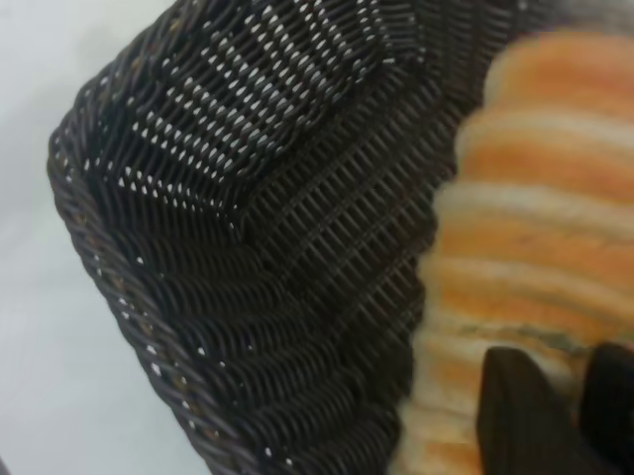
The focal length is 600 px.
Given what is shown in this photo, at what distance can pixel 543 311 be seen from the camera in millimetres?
114

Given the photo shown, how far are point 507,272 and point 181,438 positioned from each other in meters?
0.23

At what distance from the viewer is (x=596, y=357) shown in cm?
11.9

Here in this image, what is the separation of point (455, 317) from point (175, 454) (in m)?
0.21

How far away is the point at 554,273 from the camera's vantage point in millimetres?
114

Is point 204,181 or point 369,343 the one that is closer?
point 369,343

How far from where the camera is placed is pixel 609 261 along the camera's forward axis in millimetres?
110

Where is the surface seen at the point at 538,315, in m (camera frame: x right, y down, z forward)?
(0.043, 0.014, 0.115)

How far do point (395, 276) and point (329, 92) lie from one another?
110 mm

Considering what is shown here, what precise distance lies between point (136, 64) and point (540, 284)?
20.3 centimetres

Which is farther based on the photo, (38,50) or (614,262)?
(38,50)

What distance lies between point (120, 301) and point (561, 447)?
170mm

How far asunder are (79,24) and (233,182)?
0.18 metres

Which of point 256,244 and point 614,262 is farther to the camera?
point 256,244

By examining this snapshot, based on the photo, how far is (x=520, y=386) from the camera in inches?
4.17

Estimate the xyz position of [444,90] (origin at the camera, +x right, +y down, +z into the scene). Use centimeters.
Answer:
(6.8, -7.9, 31.2)

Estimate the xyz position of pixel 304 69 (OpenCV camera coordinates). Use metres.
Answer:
(-0.004, -0.089, 0.309)

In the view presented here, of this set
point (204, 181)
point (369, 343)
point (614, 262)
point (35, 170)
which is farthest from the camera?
point (35, 170)

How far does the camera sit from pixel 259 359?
0.25 m

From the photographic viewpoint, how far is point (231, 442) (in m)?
0.20

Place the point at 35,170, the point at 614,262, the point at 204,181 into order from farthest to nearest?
1. the point at 35,170
2. the point at 204,181
3. the point at 614,262

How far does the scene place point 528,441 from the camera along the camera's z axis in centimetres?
9.0

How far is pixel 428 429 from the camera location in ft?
0.40
